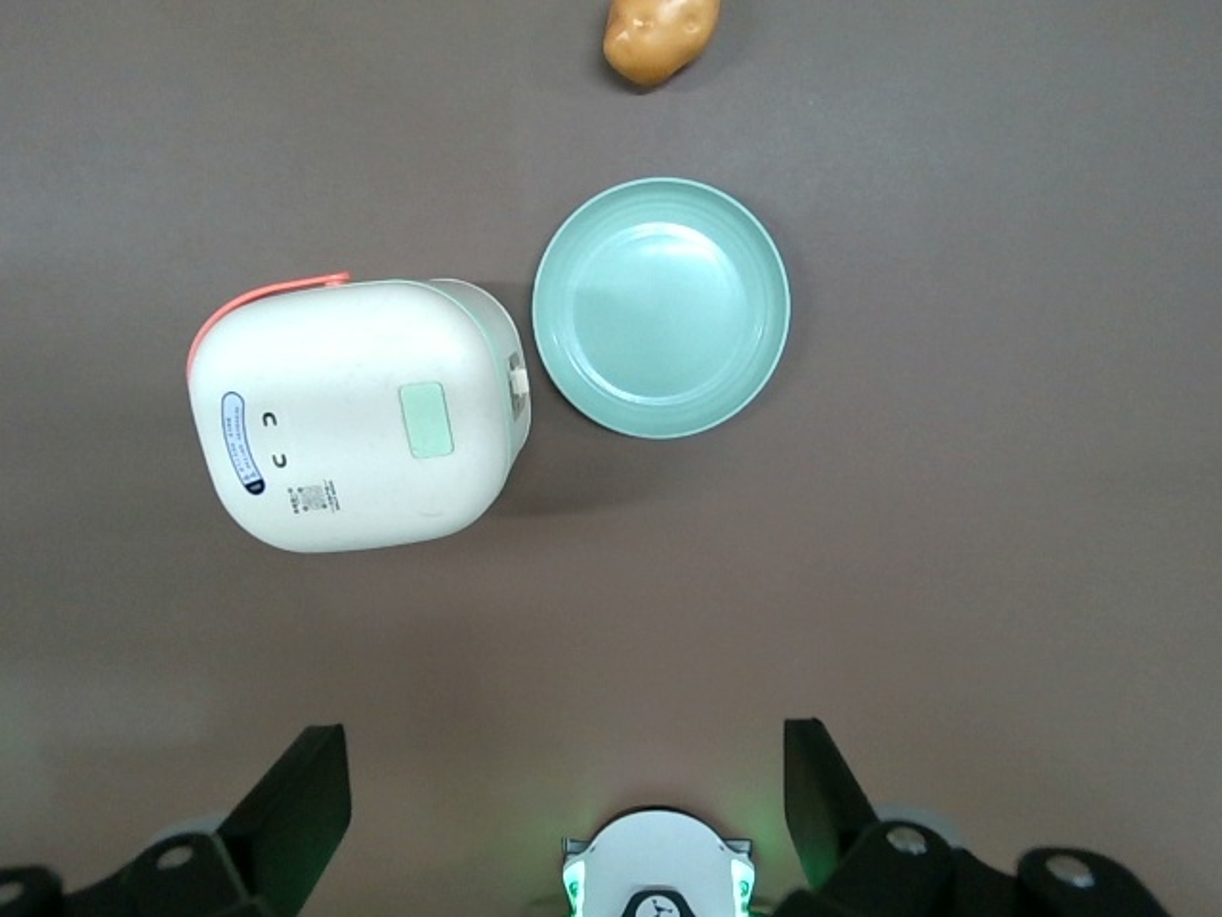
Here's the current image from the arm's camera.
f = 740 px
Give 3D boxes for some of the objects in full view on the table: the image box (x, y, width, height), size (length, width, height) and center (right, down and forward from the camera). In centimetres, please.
1. white rice cooker: [187, 273, 344, 279], [18.3, 16.1, 18.8], [-15.1, -4.6, 52.4] cm
2. teal plate: [533, 178, 257, 261], [19.4, 19.4, 1.9], [3.9, -11.6, 58.3] cm

